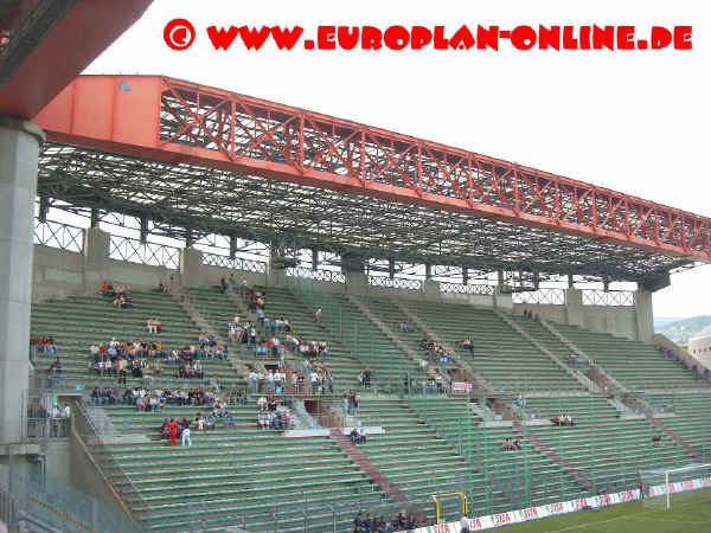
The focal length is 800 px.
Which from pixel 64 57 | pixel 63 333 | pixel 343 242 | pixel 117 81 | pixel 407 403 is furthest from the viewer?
pixel 343 242

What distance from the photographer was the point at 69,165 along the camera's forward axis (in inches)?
1197

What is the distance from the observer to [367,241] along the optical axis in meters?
46.0

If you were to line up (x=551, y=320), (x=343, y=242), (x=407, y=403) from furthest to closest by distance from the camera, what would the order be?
(x=551, y=320)
(x=343, y=242)
(x=407, y=403)

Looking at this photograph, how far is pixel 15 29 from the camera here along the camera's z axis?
16.0m

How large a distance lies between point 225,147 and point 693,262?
41490 mm

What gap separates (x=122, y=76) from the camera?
84.0ft

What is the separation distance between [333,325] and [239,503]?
1803 centimetres

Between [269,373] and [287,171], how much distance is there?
28.1ft

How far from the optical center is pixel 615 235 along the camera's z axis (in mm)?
42406

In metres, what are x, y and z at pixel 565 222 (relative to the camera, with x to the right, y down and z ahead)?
(10.46, -2.21, 39.91)

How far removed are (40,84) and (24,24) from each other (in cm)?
315

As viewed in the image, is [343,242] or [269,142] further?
[343,242]

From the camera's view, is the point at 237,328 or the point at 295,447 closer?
the point at 295,447

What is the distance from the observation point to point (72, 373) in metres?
27.5

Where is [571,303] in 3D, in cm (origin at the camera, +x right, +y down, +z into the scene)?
(1655, 286, 6141)

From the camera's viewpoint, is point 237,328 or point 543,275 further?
point 543,275

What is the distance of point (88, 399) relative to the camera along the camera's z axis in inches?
1017

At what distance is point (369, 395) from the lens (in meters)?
35.4

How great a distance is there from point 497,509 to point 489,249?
76.0 ft

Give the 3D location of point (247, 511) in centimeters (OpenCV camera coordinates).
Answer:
(-320, 723, 2372)

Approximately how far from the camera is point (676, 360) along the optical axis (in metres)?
60.9

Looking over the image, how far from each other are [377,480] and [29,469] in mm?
12377
